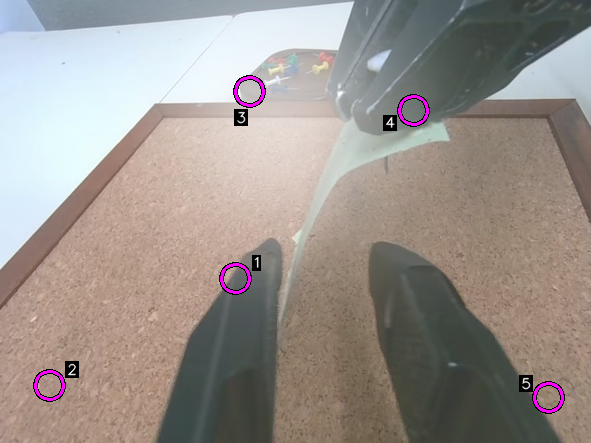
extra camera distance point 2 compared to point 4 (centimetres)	6.2
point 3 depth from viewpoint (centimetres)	28.7
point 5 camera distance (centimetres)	11.3
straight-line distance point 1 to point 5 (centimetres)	10.5
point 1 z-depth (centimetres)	9.8
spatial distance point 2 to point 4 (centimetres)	16.0
